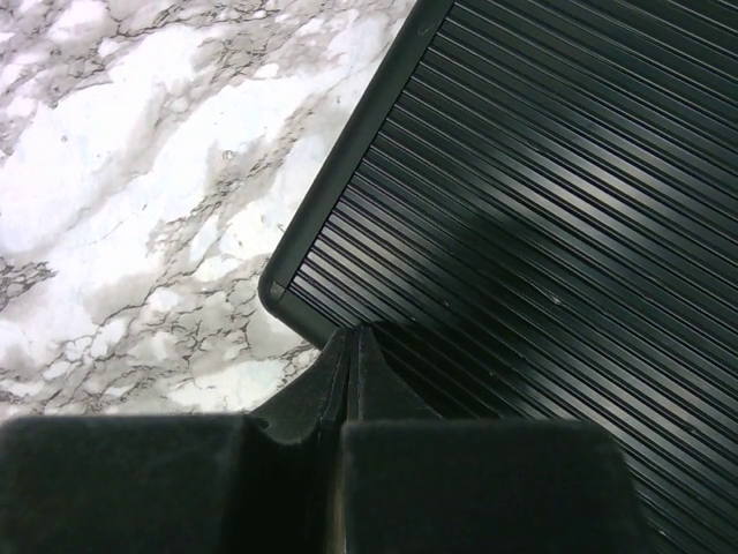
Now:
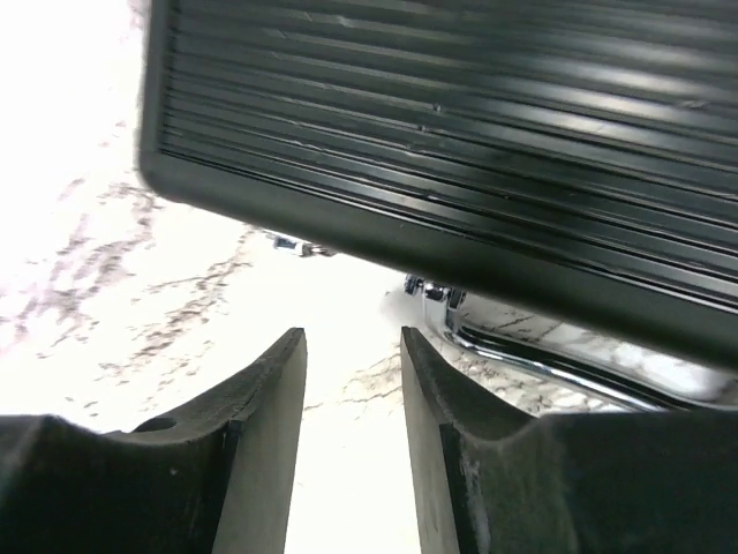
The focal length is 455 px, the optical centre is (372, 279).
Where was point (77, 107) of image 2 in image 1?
[148, 248]
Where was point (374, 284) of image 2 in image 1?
hidden
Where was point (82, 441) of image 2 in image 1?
on the gripper
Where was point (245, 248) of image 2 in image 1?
hidden
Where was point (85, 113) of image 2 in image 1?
[154, 255]
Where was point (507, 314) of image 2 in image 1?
hidden
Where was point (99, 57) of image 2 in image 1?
[180, 215]
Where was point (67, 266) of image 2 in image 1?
[101, 372]
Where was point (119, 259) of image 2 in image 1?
[155, 381]
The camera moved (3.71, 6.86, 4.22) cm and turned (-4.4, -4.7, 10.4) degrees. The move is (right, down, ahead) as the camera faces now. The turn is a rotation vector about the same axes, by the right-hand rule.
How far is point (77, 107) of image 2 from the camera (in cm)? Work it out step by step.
Match in image 1: (148, 248)
Lens distortion: small
Without the rotation = (148, 248) rotated by (4.4, 4.7, -10.4) degrees = (187, 251)
Disparity in y = 251 - 107 = 144 px
Pixels from centre = 251 - 279 = -28 px
Depth = (focal length * move down - pixels from centre * move ahead) / disparity = (455 * 6.86 - (-28) * 4.22) / 144 = (3121.3 - (-118.16)) / 144 = 3239.46 / 144 = 22.5 cm
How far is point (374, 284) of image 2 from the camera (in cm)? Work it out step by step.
Match in image 1: hidden, so can't triangulate
Estimated depth ~ 18.6 cm
